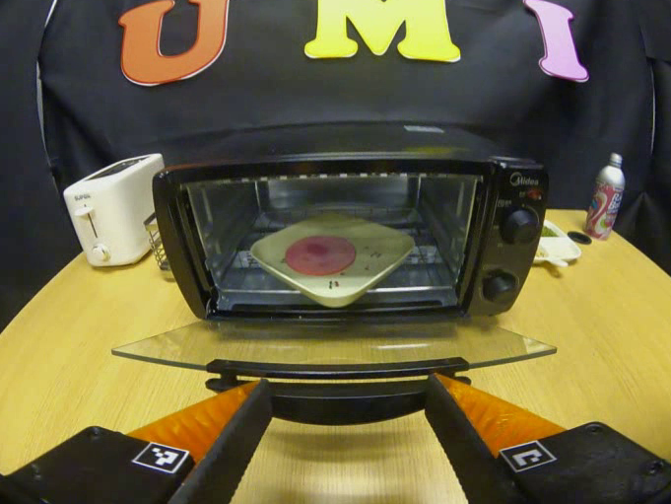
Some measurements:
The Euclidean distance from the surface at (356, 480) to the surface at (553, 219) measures 600 millimeters.
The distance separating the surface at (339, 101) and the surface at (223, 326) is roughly 517 millimeters.
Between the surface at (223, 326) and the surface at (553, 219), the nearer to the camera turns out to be the surface at (223, 326).
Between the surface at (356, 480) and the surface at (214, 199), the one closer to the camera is the surface at (356, 480).
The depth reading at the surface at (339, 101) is 567 millimeters.
